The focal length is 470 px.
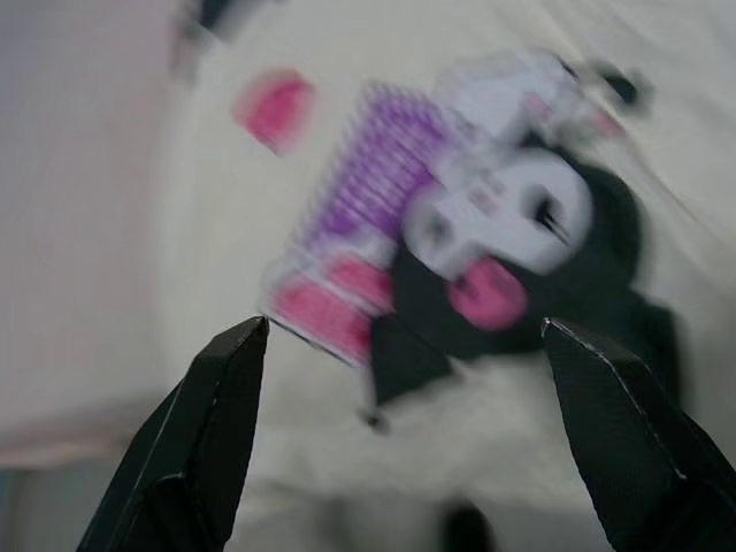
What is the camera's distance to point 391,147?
1.040 ft

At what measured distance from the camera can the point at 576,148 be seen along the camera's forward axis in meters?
0.247

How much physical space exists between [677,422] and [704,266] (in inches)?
6.57

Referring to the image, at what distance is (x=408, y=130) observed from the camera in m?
0.308

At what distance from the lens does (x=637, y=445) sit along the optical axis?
0.245ft

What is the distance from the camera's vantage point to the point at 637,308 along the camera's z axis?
22.4cm

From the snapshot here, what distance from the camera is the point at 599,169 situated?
0.240m

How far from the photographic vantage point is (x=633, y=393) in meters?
0.077

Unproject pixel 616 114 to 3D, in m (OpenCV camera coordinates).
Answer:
(0.128, -0.080, 0.239)

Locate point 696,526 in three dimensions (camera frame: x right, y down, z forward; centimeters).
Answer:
(4.7, 3.7, 6.7)

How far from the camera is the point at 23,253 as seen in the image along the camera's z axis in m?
0.850

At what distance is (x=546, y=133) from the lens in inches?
10.05

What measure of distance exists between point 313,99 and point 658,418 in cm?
36.7

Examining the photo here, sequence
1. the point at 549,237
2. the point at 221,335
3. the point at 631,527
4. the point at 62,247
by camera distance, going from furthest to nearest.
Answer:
the point at 62,247, the point at 549,237, the point at 221,335, the point at 631,527

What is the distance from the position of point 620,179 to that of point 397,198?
0.425 ft

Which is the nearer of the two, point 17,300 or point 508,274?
point 508,274

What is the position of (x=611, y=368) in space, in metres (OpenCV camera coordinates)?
(0.044, 0.017, 0.083)

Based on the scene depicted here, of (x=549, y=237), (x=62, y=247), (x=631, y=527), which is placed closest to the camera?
(x=631, y=527)

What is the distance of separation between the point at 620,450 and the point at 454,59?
0.265 meters

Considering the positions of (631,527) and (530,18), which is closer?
(631,527)

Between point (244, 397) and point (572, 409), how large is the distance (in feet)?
0.222

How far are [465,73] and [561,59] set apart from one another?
56 mm

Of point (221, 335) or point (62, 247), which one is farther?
point (62, 247)
